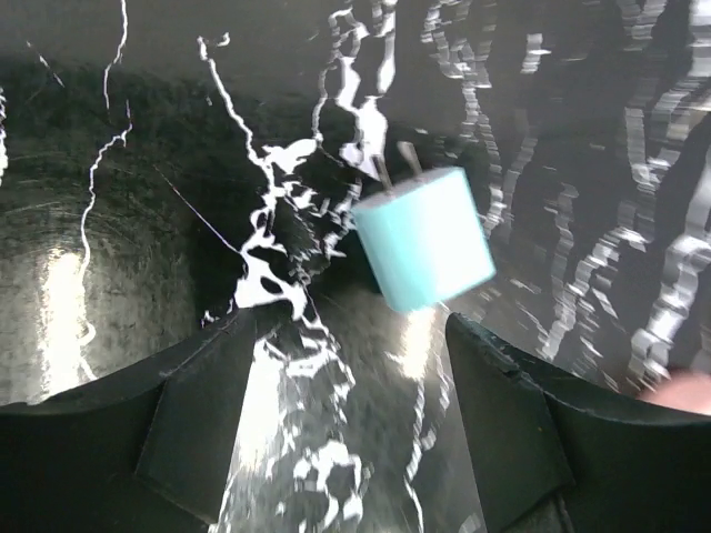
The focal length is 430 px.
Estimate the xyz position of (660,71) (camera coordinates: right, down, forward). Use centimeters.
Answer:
(14.7, -9.7, 20.8)

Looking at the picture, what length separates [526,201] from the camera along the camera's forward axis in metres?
0.197

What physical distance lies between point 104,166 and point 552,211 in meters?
0.186

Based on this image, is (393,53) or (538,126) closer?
(393,53)

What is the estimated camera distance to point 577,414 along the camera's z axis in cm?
6.7

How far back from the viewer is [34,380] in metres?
0.148

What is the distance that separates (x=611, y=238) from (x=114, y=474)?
23.0 centimetres

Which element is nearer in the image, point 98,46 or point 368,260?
point 98,46

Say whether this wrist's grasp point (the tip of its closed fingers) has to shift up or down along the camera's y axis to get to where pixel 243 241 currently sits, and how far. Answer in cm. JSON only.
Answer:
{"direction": "up", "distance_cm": 3.0}

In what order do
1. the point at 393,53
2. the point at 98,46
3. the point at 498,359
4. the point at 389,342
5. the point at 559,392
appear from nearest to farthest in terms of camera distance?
the point at 559,392, the point at 498,359, the point at 98,46, the point at 393,53, the point at 389,342

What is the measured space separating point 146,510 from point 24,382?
0.106 metres

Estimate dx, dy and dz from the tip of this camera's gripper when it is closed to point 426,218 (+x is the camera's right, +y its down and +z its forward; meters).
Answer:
(0.026, -0.038, 0.002)

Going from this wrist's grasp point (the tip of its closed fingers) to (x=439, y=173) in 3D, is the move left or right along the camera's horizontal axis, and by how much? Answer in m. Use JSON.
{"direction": "right", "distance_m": 0.033}

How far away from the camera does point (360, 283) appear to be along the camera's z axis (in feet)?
0.587

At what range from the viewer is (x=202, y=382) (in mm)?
98

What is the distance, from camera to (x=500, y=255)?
0.198 metres

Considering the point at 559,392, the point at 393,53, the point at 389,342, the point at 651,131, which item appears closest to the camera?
the point at 559,392

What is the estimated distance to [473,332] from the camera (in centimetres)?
12.3

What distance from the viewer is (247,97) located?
15.3 centimetres

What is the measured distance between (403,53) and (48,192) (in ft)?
0.444

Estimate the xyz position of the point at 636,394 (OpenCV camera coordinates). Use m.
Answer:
(0.158, 0.071, 0.243)

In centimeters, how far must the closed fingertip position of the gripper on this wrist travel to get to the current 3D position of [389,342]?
4.3

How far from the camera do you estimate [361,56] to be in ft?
0.533

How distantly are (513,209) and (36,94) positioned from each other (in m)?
0.184

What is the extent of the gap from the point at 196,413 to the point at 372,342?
0.100 meters

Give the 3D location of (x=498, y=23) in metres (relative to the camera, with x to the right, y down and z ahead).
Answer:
(0.058, -0.102, 0.177)

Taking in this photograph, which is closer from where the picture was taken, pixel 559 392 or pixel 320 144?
pixel 559 392
